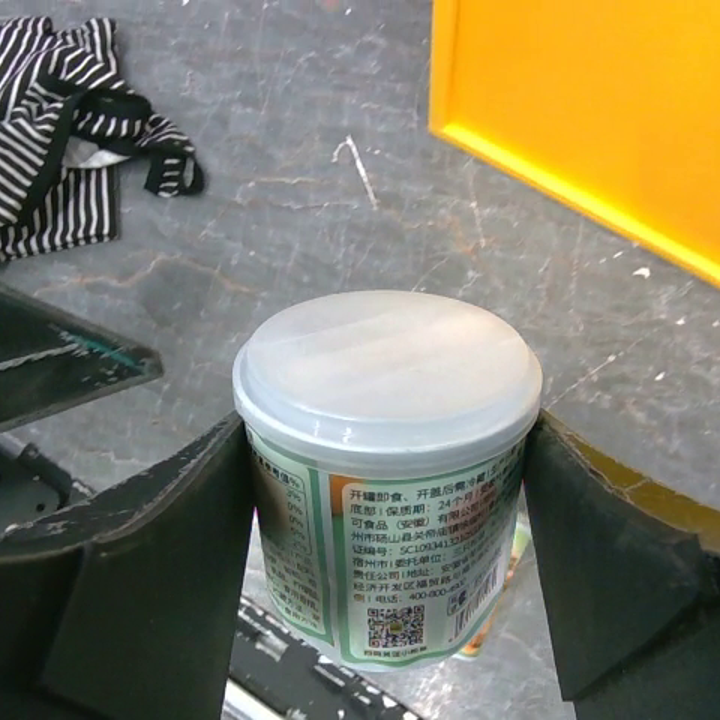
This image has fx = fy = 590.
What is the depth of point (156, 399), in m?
0.43
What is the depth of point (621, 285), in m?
0.44
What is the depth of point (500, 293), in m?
0.44
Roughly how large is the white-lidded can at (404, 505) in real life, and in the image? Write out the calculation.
Physical size ≈ 9.0 cm
Edges: (374, 291), (427, 662)
Size in pixels = √((427 − 374)² + (662 − 291)²) = 375 px
